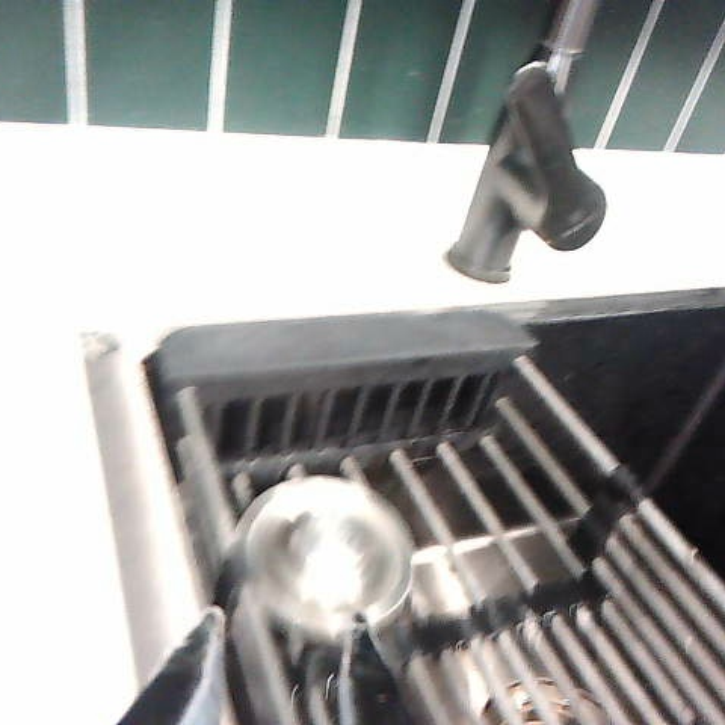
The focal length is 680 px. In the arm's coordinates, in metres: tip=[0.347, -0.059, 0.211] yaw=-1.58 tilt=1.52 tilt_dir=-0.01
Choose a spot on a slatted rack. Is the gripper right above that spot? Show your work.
Slatted rack: pixel (490, 514)
Going straight down, the gripper lands: below the image
Offset right in the image ≈ 0.104 m
Offset up in the image ≈ 0.218 m
Image right, in the arm's axes = (cos(yaw), sin(yaw)) = (cos(-1.58), sin(-1.58)) = (-0.009, -1.000)
Image up, in the arm's axes = (-sin(yaw), cos(yaw)) = (1.000, -0.009)
Move = offset right * image right + offset up * image up = 0.104 * (-0.009, -1.000) + 0.218 * (1.000, -0.009) = (0.217, -0.106) m
New position = tip + move = (0.347, -0.059) + (0.217, -0.106) = (0.564, -0.165) m
Distance to move = sqrt(0.217^2 + (-0.106)^2) = 0.242 m
Lined up (within 0.02 m)? 0.242 >= 0.02, so no
